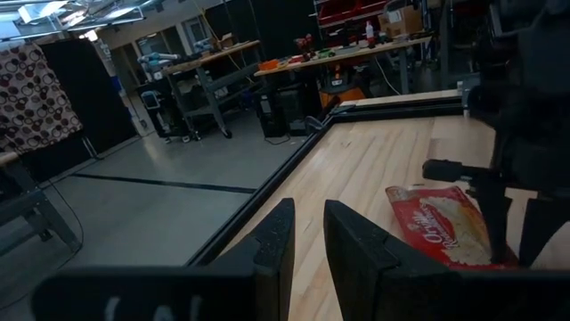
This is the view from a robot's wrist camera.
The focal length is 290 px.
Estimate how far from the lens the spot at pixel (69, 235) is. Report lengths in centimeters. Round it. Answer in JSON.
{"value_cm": 243}
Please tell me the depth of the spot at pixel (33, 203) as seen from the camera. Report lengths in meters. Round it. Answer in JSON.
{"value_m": 2.33}
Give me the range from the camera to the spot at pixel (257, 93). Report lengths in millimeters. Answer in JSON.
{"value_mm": 3430}
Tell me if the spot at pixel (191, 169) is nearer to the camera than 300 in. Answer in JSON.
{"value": true}
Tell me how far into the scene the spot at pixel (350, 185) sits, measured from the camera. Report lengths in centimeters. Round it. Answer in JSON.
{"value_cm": 50}
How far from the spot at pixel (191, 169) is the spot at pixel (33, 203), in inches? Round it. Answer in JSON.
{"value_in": 55}
